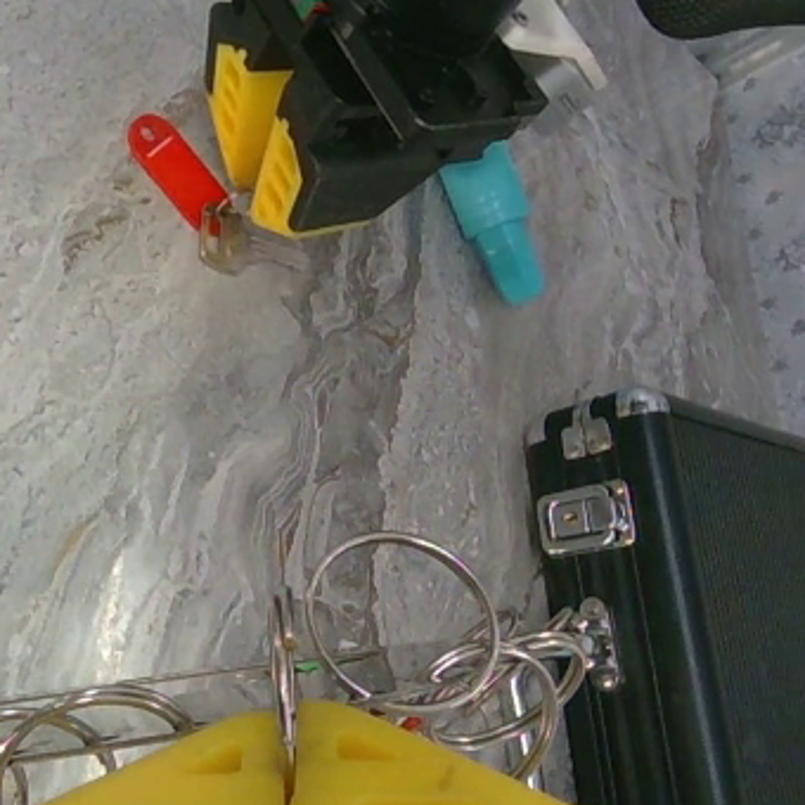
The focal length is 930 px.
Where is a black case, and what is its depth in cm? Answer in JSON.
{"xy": [751, 754], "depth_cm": 34.3}
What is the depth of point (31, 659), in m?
0.24
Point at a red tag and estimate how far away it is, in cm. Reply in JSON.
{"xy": [157, 143], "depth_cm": 30.8}
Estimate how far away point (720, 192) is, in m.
0.69
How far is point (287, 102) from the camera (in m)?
0.26
